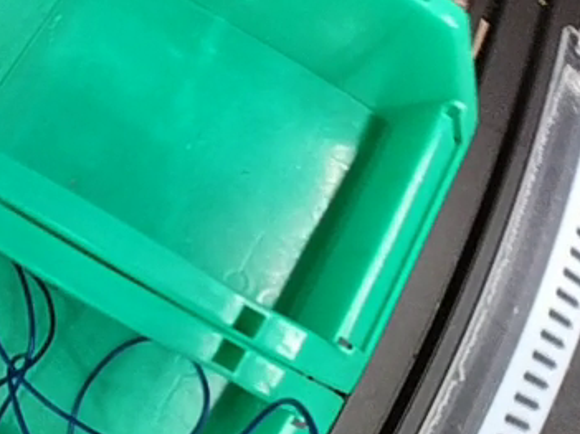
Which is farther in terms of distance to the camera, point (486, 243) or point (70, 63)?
point (486, 243)

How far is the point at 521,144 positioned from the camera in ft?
0.857

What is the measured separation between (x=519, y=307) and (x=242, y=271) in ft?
0.438

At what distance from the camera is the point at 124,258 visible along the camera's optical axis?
132mm

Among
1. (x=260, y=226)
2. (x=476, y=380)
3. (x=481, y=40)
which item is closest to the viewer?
(x=260, y=226)

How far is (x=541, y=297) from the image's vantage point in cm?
25.6

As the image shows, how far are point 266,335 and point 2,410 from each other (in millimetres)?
117

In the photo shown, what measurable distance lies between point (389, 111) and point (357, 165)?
0.087ft

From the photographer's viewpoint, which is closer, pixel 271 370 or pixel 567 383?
pixel 271 370

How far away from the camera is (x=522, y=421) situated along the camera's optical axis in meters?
0.249

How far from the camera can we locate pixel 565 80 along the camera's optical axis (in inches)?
10.67

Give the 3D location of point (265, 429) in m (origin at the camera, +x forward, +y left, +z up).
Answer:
(0.179, 0.007, -0.070)

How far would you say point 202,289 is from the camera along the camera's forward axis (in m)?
0.137

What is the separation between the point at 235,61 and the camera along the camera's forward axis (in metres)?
0.224

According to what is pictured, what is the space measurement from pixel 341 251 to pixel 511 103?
0.127 metres

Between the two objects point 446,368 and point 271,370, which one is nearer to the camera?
point 271,370

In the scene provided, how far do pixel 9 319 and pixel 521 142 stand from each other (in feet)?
0.789

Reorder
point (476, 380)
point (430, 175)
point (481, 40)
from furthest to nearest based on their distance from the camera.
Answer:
point (481, 40) > point (476, 380) > point (430, 175)

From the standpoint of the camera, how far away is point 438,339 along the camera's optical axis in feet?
0.796

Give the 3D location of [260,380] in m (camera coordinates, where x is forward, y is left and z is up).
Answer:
(0.140, 0.007, -0.041)

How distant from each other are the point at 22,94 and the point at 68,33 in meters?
0.031

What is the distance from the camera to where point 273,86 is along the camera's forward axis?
22.7cm

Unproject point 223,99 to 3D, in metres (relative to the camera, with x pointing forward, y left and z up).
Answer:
(0.221, 0.026, 0.047)
